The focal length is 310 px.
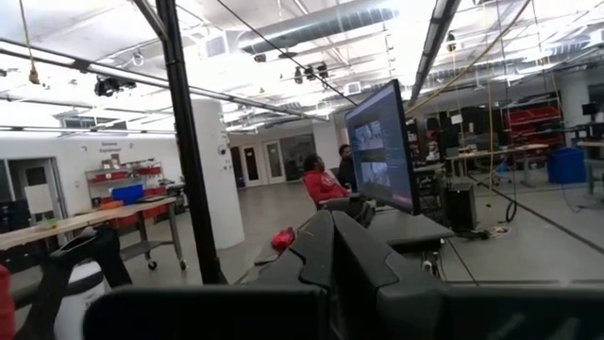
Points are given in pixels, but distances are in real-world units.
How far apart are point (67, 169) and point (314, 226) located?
6232mm

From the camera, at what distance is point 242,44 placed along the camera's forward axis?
359.7cm

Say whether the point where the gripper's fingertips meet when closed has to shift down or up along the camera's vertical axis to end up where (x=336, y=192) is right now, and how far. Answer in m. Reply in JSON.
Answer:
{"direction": "down", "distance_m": 0.185}

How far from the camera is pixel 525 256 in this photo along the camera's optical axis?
2952 mm

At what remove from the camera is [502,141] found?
5288 mm

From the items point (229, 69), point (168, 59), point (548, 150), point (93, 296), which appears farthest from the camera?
point (548, 150)

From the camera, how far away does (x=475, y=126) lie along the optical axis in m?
5.325

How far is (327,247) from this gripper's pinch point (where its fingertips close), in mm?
33

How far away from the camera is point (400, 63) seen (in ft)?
16.641

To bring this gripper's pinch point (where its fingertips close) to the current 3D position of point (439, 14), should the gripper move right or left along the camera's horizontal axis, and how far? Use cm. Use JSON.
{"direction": "right", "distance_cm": 118.3}

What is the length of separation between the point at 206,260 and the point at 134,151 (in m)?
5.508

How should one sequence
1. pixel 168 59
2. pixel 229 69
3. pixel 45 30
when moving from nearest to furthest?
pixel 168 59 → pixel 45 30 → pixel 229 69

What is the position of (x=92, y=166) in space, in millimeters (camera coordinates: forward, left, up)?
(5193, 3584, 74)

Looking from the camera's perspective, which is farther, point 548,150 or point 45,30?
point 548,150

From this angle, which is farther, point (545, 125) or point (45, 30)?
point (545, 125)

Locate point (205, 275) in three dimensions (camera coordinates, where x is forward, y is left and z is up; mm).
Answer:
(716, 227, -244)

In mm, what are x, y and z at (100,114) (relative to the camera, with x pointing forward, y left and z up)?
(5089, 3370, 940)

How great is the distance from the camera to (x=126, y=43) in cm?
371.1

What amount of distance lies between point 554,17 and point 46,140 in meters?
7.851

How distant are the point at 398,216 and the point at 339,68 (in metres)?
4.105

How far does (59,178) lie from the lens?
4.918 m

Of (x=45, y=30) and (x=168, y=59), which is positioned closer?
(x=168, y=59)

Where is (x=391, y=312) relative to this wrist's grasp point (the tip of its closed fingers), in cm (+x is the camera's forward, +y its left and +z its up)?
(-5.6, -0.5, -0.6)

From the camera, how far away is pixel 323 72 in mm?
5089

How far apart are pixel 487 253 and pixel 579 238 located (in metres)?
0.971

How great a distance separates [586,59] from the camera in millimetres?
4977

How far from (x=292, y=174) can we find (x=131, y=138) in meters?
2.922
